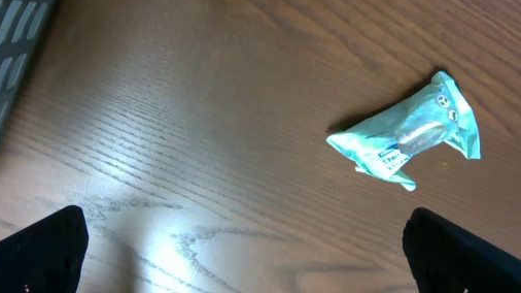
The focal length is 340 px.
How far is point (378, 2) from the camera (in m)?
0.295
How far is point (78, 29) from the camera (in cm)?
26.8
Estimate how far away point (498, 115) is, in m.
0.334
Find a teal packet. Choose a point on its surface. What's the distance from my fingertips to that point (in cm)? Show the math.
Where the fingertips would meet: at (240, 226), depth ~ 9.5 cm
Teal packet: at (429, 119), depth ~ 28.1 cm
Ahead = object depth - fingertip depth = 28.1 - 9.5 = 18.6 cm
Right of the fingertips ~ 15.9 cm
Down from the fingertips ~ -2.4 cm
Straight-line distance = sqrt(ahead**2 + right**2 + down**2) = sqrt(18.6**2 + 15.9**2 + (-2.4)**2) = 24.6 cm
